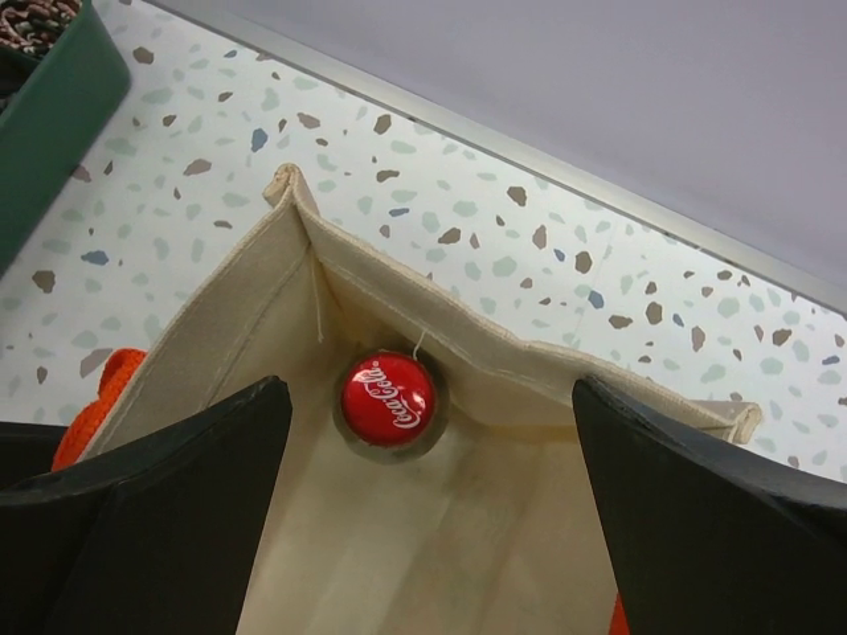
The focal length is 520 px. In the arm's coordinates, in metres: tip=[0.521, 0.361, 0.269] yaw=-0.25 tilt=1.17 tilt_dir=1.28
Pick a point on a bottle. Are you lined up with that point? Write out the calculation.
Bottle: pixel (392, 404)
Going straight down, the gripper lands at: (429, 388)
Gap right in the image ~ -0.010 m
Gap up in the image ~ -0.005 m
Image right, in the arm's axes = (cos(yaw), sin(yaw)) = (cos(-0.25), sin(-0.25)) = (0.969, -0.247)
Image up, in the arm's axes = (-sin(yaw), cos(yaw)) = (0.247, 0.969)
Move = gap right * image right + gap up * image up = -0.010 * (0.969, -0.247) + (-0.005) * (0.247, 0.969) = (-0.011, -0.002) m
Goal = tip + move = (0.521, 0.361) + (-0.011, -0.002) = (0.510, 0.359) m
Length of the move = sqrt((-0.011)**2 + (-0.002)**2) = 0.011 m
Lined up (within 0.02 m)? 0.011 < 0.02, so yes
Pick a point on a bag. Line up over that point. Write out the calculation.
Bag: pixel (474, 536)
Going straight down, the gripper lands at: (429, 388)
Gap right in the image ~ 0.040 m
Gap up in the image ~ -0.056 m
Image right, in the arm's axes = (cos(yaw), sin(yaw)) = (cos(-0.25), sin(-0.25)) = (0.969, -0.247)
Image up, in the arm's axes = (-sin(yaw), cos(yaw)) = (0.247, 0.969)
Move = gap right * image right + gap up * image up = 0.040 * (0.969, -0.247) + (-0.056) * (0.247, 0.969) = (0.025, -0.064) m
Goal = tip + move = (0.521, 0.361) + (0.025, -0.064) = (0.546, 0.297) m
Length of the move = sqrt(0.025**2 + (-0.064)**2) = 0.069 m
Already lined up (within 0.02 m)? 0.069 >= 0.02, so no
